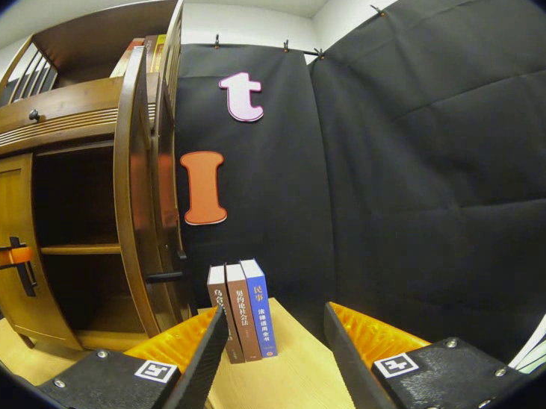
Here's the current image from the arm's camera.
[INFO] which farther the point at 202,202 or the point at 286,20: The point at 286,20
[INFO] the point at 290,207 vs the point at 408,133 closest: The point at 408,133
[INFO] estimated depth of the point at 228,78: 39.4 inches
